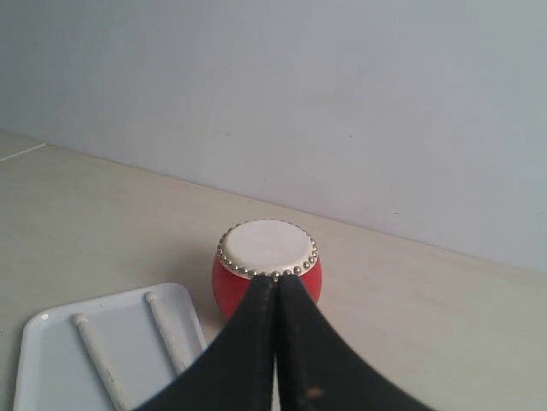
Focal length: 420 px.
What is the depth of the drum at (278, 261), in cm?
51.0
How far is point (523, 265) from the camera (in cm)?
65.9
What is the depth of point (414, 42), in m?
0.595
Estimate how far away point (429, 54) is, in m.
0.593
